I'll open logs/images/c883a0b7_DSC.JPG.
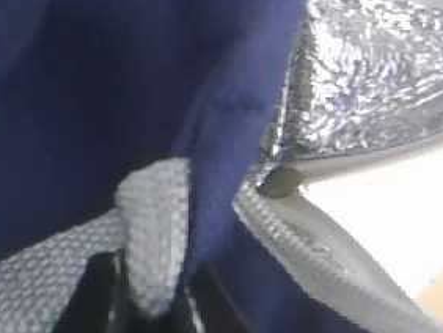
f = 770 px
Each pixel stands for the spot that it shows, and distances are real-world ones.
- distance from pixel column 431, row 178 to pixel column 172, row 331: 27.4 cm.
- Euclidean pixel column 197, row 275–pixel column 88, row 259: 1.8 cm.
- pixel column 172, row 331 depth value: 10.1 cm.
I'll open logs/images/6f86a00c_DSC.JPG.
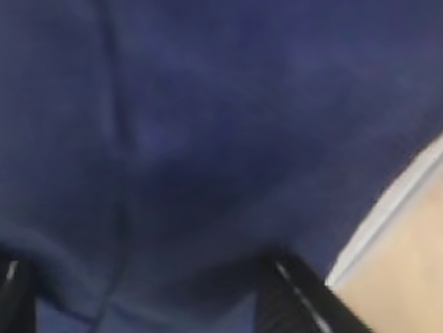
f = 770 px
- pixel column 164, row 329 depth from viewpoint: 12.9 cm.
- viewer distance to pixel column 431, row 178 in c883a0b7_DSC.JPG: 35.6 cm.
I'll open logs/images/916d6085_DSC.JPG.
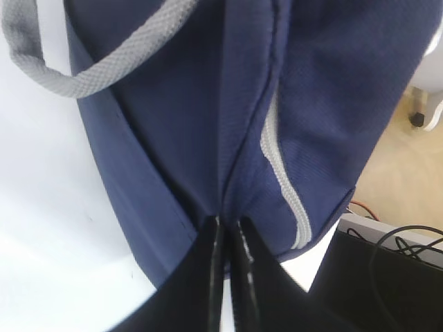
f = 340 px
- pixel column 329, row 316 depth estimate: 6.5 cm.
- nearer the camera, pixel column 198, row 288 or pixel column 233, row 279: Pixel column 198, row 288.
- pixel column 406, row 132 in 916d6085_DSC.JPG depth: 130.6 cm.
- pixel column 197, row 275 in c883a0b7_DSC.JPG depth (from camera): 11.0 cm.
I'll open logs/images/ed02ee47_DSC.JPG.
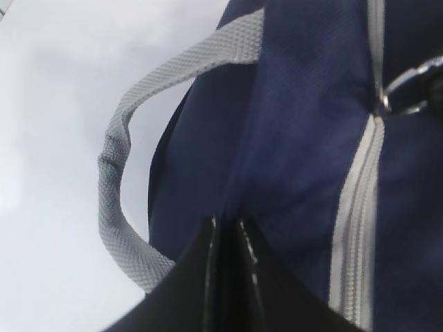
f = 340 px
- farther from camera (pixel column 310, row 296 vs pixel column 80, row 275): Pixel column 80, row 275.
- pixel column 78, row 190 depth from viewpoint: 31.1 cm.
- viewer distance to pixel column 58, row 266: 30.0 cm.
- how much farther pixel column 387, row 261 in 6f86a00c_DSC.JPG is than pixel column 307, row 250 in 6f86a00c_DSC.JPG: 124.1 cm.
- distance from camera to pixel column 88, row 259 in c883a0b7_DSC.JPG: 11.7 cm.
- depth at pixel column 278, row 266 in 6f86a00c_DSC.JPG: 11.4 cm.
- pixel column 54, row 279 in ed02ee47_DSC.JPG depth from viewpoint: 29.9 cm.
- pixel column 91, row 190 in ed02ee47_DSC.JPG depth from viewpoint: 31.1 cm.
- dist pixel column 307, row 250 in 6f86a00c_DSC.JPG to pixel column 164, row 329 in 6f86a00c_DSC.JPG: 2.7 cm.
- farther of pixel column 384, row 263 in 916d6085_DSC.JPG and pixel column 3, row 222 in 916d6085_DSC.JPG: Pixel column 384, row 263 in 916d6085_DSC.JPG.
